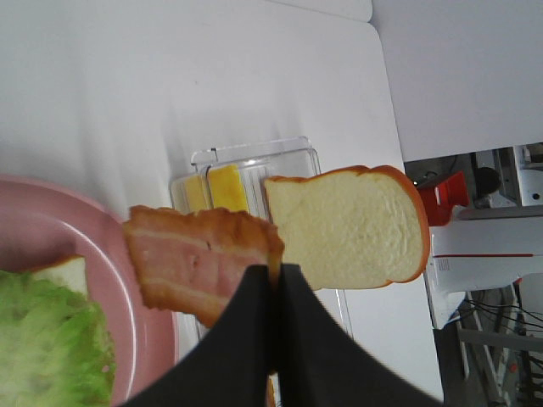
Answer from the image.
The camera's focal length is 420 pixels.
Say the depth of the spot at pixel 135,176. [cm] Maybe 30cm.
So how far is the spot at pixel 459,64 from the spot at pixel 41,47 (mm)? Close to 491mm.
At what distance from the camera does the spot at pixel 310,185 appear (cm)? Close to 36cm.
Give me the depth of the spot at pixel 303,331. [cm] It's 8cm away.
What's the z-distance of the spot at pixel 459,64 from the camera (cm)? Approximately 55cm.
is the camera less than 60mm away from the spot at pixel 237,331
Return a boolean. False
